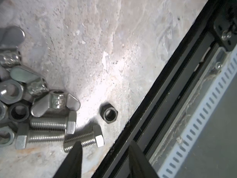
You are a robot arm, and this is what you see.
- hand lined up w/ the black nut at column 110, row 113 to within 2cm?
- no
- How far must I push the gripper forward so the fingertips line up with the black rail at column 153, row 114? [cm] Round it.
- That'd be 10cm.
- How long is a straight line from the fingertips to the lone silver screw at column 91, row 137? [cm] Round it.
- The gap is 8cm.
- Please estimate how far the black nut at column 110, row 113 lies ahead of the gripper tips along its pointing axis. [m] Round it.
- Approximately 0.08m.
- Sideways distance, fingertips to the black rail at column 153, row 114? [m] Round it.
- Roughly 0.08m right for the black rail at column 153, row 114.
